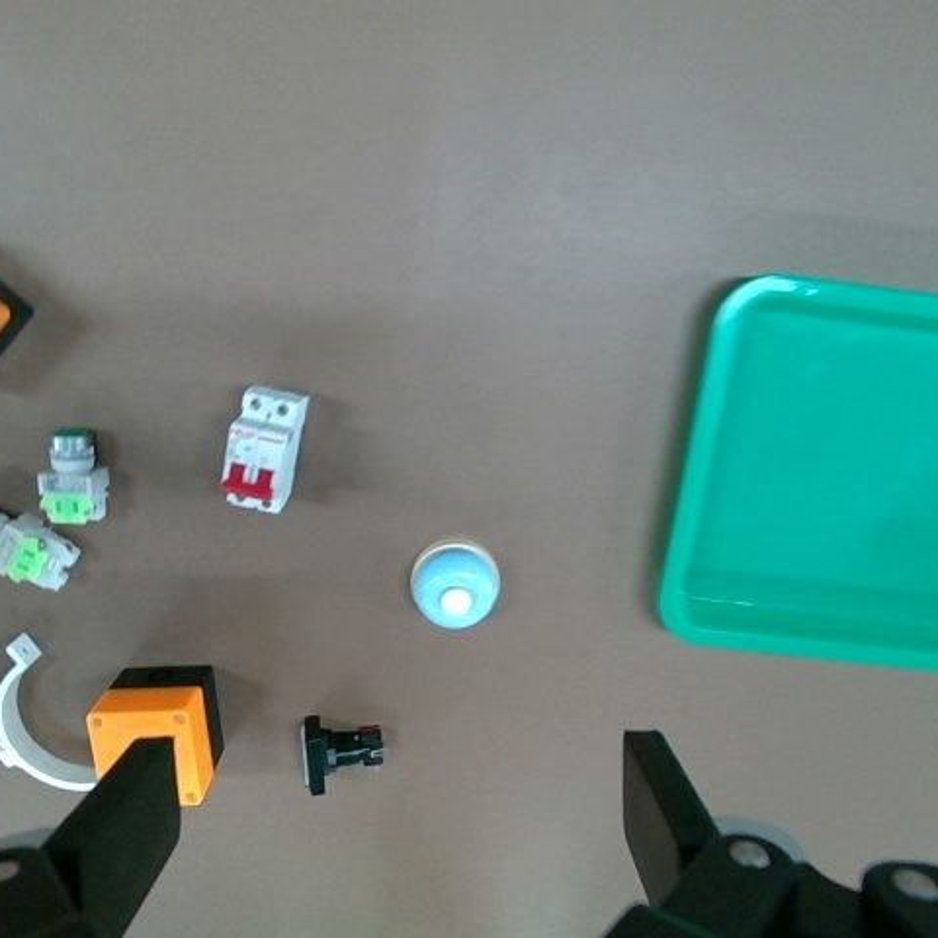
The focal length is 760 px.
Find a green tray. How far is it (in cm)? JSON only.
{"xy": [872, 509], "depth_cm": 55.1}
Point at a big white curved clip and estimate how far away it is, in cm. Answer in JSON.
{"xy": [18, 747], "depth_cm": 58.2}
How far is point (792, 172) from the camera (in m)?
0.491
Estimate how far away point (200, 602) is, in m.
0.571
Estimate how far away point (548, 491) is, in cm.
54.8
